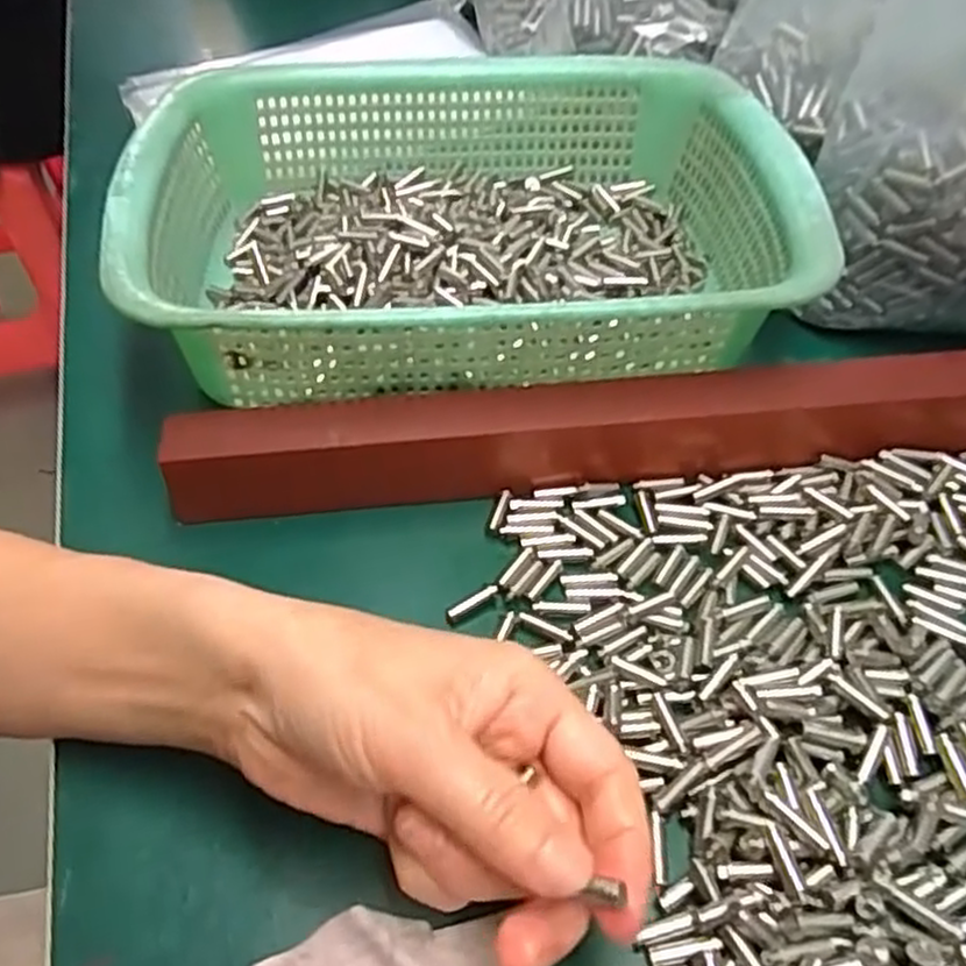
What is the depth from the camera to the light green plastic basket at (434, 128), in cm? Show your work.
Opposite edges: (101, 249), (823, 193)
Physical span across the view ≈ 34.6 cm
Span in the image = √((823 - 101)² + (249 - 193)²) = 724 px
Focal length ≈ 860 px
Distance from the camera = focal length × physical span / span in the image = 860 × 34.6 / 724 = 41.1 cm
